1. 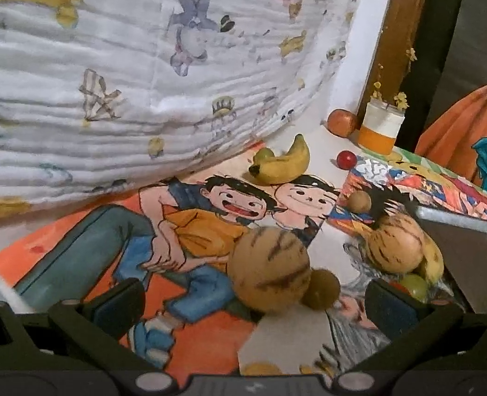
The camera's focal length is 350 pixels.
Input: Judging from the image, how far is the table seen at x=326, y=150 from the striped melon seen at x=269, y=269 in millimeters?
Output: 447
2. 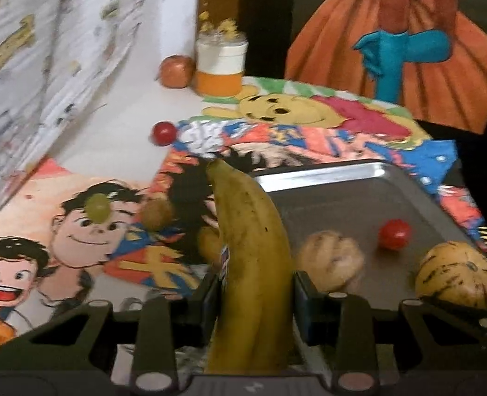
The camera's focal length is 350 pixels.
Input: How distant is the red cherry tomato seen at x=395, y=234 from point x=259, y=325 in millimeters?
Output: 203
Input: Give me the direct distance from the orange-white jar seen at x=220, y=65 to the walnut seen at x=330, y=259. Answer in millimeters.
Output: 414
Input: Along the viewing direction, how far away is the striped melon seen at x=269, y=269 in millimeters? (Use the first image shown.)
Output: 188
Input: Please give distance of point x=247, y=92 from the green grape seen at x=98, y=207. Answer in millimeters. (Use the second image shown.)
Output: 383
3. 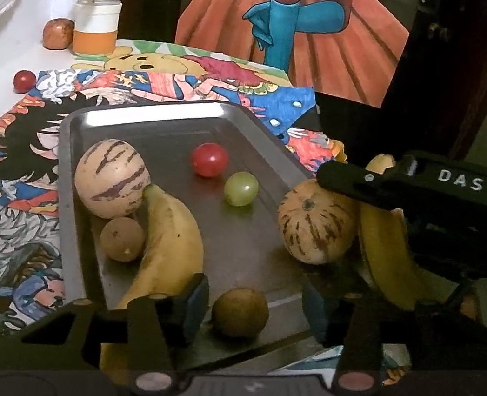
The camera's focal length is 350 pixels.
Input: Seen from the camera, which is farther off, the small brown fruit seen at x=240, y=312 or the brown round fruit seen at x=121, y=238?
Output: brown round fruit
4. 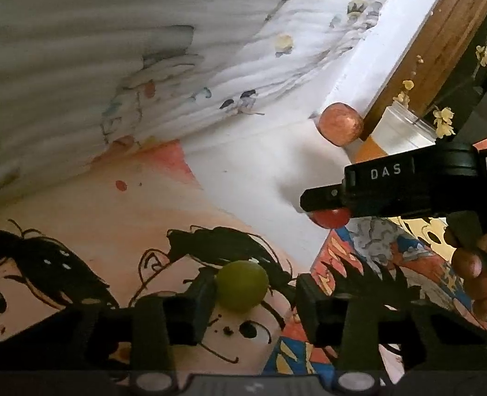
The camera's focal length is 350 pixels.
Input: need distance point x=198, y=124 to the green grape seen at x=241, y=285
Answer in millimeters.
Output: 102
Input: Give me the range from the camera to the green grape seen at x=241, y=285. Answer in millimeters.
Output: 162
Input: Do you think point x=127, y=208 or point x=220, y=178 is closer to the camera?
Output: point x=127, y=208
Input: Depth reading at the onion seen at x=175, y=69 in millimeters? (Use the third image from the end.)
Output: 571
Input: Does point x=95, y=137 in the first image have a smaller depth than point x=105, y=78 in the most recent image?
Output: no
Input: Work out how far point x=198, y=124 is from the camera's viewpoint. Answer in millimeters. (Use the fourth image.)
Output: 209
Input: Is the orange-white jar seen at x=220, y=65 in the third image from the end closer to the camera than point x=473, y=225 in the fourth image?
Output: no
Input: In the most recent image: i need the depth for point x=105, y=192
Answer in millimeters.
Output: 176
